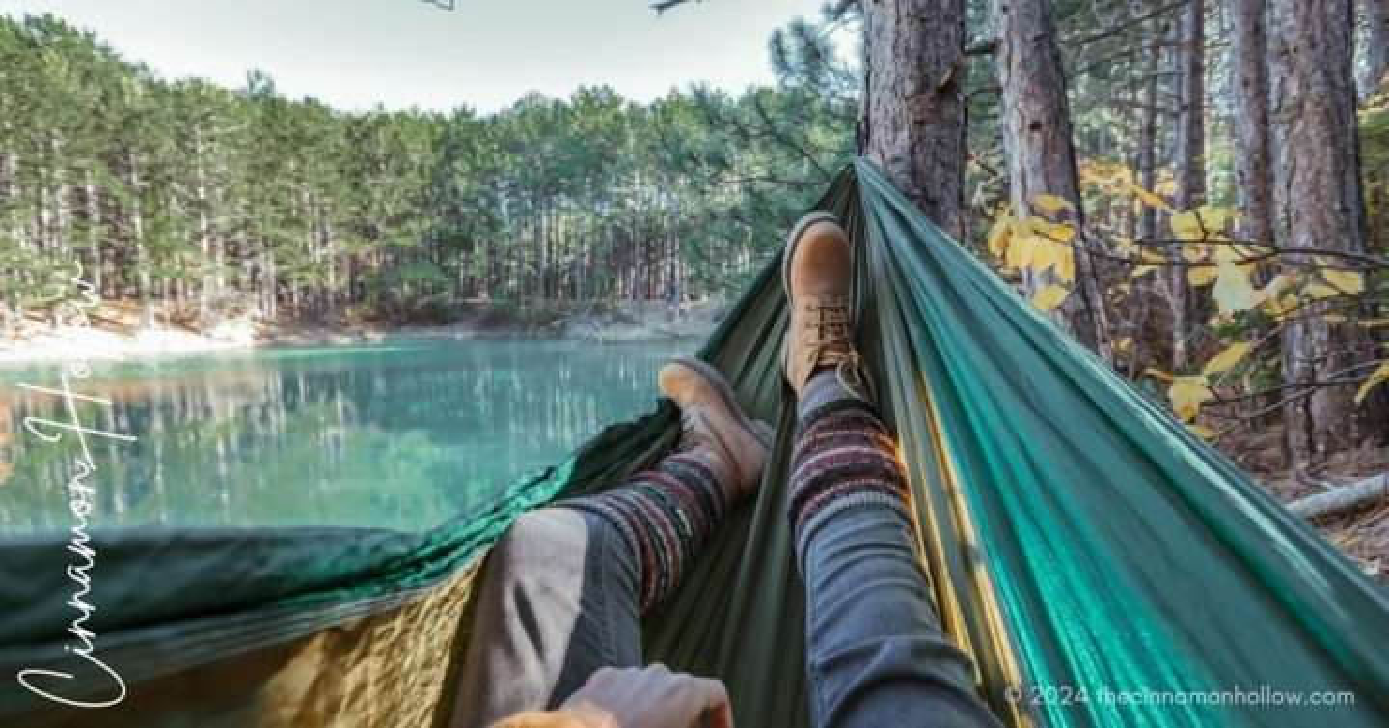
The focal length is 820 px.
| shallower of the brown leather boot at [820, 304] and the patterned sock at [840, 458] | The patterned sock. |
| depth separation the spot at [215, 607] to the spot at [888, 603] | 0.212 m. |
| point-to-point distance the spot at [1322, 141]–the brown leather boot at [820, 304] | 1.167 m. |
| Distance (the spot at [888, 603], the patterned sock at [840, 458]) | 0.214 m. |
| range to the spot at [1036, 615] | 0.681 m. |
